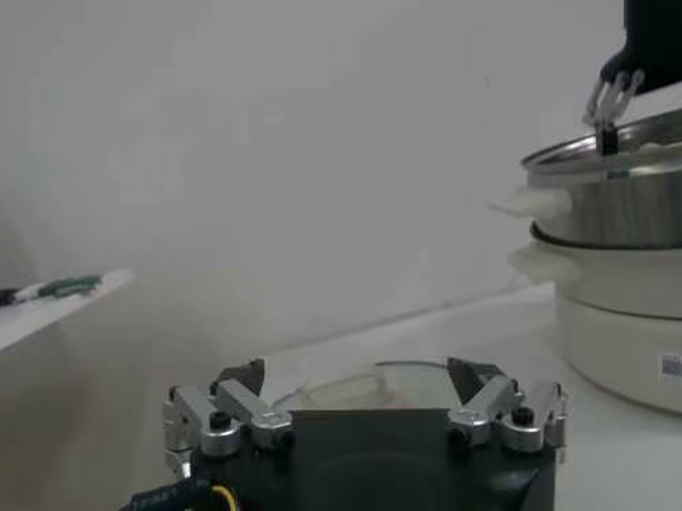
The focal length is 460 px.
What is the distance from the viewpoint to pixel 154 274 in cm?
74.4

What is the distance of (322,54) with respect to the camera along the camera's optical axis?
666mm

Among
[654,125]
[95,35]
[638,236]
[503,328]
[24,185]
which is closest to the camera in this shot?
[638,236]

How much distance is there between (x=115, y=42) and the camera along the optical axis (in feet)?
2.191

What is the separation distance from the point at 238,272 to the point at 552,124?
53.4 cm

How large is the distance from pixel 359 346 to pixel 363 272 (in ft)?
0.396

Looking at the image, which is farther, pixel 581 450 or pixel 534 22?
pixel 534 22

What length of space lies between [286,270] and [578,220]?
0.462 metres

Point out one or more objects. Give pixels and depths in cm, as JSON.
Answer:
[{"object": "steamer", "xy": [663, 195], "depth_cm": 31.7}]

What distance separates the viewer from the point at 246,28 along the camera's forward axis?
660mm

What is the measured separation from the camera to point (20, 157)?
0.708 meters

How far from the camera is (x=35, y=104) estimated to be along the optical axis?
27.16 inches

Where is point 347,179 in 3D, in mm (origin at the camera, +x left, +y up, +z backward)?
(-10, 116, -705)

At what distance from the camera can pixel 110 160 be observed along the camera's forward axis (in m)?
0.706

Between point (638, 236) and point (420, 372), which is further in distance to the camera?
point (420, 372)

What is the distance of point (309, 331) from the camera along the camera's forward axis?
0.760 metres

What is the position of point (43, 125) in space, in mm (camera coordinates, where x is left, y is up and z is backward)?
(462, 201, -697)

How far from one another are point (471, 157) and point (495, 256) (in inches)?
6.28
